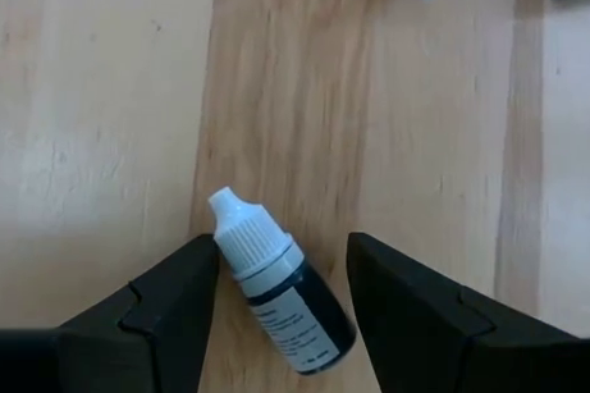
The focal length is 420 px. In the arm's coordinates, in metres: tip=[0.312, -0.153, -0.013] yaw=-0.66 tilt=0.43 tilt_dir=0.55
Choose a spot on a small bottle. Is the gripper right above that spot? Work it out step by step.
Small bottle: pixel (301, 316)
Spot straight below the gripper: (284, 254)
Gap right in the image ≈ -0.001 m
Gap up in the image ≈ -0.012 m
Image right, in the arm's axes = (cos(yaw), sin(yaw)) = (cos(-0.66), sin(-0.66)) = (0.790, -0.613)
Image up, in the arm's axes = (-sin(yaw), cos(yaw)) = (0.613, 0.790)
Move = gap right × image right + gap up × image up = -0.001 × (0.790, -0.613) + (-0.012) × (0.613, 0.790) = (-0.008, -0.009) m
New position = tip + move = (0.312, -0.153) + (-0.008, -0.009) = (0.304, -0.162) m
Length of the move = √((-0.008)² + (-0.009)²) = 0.012 m
Lined up (within 0.02 m)? 0.012 < 0.02, so yes
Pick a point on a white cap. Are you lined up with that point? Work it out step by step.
White cap: pixel (252, 241)
Spot straight below the gripper: (284, 254)
Gap right in the image ≈ -0.011 m
Gap up in the image ≈ 0.005 m
Image right, in the arm's axes = (cos(yaw), sin(yaw)) = (cos(-0.66), sin(-0.66)) = (0.790, -0.613)
Image up, in the arm's axes = (-sin(yaw), cos(yaw)) = (0.613, 0.790)
Move = gap right × image right + gap up × image up = -0.011 × (0.790, -0.613) + 0.005 × (0.613, 0.790) = (-0.006, 0.011) m
New position = tip + move = (0.312, -0.153) + (-0.006, 0.011) = (0.306, -0.142) m
Length of the move = √((-0.006)² + 0.011²) = 0.013 m
Lined up (within 0.02 m)? 0.013 < 0.02, so yes
